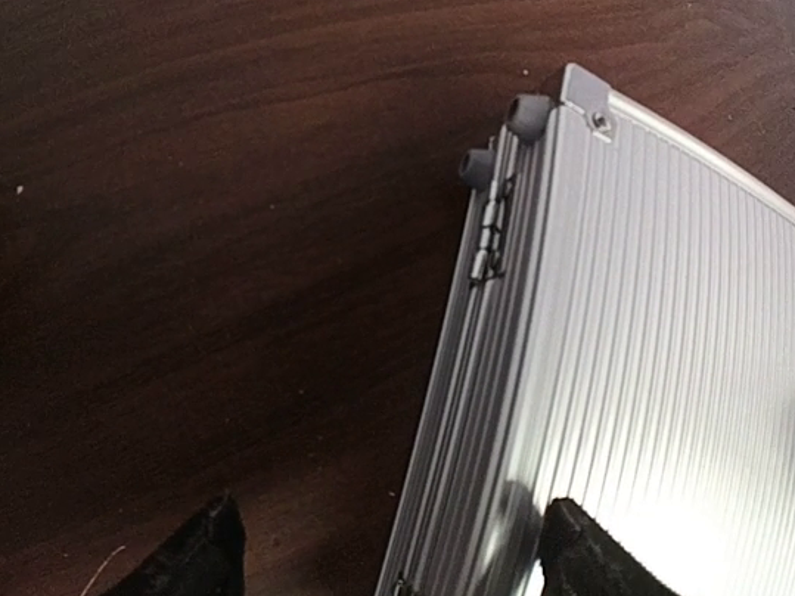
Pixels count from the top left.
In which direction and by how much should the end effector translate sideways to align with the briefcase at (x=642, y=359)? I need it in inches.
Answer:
2.4 inches right.
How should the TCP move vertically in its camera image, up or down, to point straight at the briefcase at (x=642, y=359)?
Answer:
Up.
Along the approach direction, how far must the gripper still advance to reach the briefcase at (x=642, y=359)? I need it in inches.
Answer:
1.1 inches.
